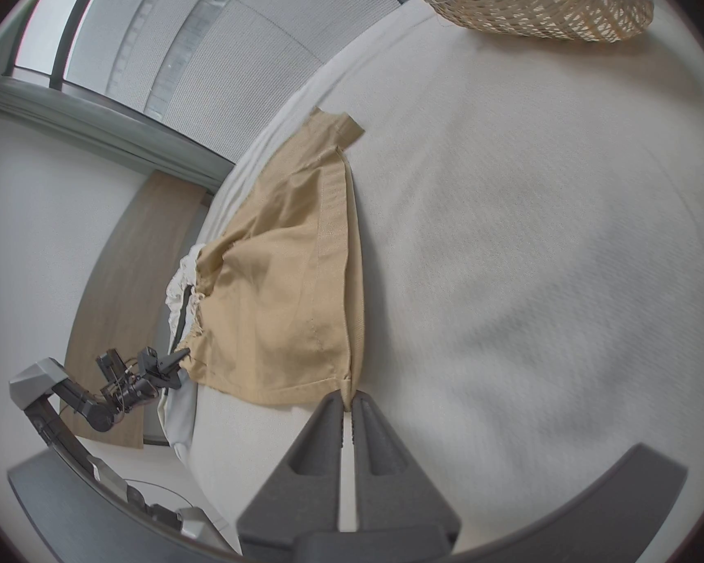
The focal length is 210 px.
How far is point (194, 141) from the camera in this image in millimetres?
989

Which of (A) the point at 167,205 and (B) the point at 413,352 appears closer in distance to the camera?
(B) the point at 413,352

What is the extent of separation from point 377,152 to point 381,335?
15.4cm

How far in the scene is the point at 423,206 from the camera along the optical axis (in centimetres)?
12.0

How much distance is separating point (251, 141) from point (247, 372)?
55.56 inches

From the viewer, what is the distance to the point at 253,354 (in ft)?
0.633

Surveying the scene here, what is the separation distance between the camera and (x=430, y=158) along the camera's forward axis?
0.127 m

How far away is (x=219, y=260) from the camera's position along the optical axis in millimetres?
332

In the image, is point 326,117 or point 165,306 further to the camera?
point 165,306

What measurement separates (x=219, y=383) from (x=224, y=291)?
0.141 metres

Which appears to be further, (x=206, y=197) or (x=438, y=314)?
(x=206, y=197)

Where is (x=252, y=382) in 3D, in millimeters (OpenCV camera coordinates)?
(-94, 96, 178)

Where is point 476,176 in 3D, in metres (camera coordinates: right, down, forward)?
(0.069, -0.058, 0.100)

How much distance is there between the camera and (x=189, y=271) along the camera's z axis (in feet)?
1.809

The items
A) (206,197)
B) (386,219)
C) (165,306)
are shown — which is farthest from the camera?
(206,197)

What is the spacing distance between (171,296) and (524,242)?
2.744 ft

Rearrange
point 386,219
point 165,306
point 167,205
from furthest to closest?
point 167,205, point 165,306, point 386,219

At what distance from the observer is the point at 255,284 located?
215mm

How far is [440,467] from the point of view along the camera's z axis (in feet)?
0.233

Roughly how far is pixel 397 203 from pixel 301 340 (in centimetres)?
10.8

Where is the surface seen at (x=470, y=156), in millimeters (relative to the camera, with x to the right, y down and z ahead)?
(71, -74, 106)

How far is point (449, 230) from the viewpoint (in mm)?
105

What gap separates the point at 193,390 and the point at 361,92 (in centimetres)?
60.5
